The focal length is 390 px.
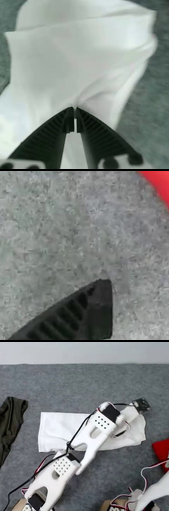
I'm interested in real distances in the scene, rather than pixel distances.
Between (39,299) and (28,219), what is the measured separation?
0.051 meters

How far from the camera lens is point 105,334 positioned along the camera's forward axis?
126 mm

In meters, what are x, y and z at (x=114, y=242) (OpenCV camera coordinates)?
(0.018, -0.008, 0.238)

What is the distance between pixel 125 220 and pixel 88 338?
4.91 inches

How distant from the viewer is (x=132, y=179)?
225mm

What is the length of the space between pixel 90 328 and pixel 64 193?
0.415 feet

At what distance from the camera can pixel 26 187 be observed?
0.232m

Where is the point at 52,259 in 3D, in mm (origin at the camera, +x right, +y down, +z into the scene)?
(-19, 2, 245)

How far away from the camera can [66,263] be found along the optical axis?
0.245m

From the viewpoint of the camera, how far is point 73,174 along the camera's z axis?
227 mm

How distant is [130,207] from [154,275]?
0.046 metres

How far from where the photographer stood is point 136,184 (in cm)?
22.6

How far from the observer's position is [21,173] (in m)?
0.230

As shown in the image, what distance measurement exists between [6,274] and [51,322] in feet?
0.471

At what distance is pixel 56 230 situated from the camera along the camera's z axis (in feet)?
0.784

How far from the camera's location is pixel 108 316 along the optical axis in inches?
4.87

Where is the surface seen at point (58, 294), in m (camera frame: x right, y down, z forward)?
(-0.016, 0.024, 0.252)
